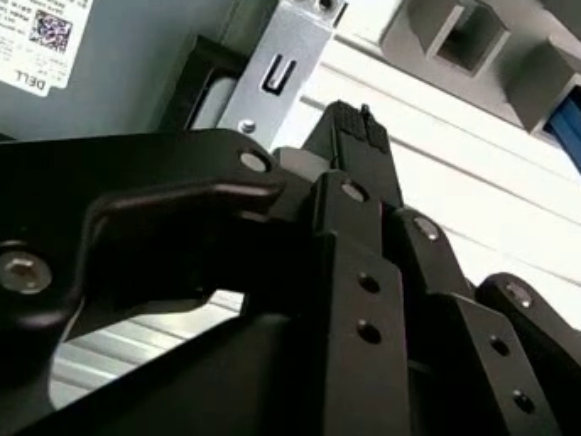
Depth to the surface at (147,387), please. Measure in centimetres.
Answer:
7.4 cm.
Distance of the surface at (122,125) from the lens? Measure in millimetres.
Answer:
202 mm.
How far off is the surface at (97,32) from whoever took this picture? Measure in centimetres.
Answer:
18.6 cm.
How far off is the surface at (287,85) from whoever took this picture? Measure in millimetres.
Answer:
179 mm.
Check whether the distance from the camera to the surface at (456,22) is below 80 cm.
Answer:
Yep.
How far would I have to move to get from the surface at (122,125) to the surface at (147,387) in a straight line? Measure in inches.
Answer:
5.5 in.
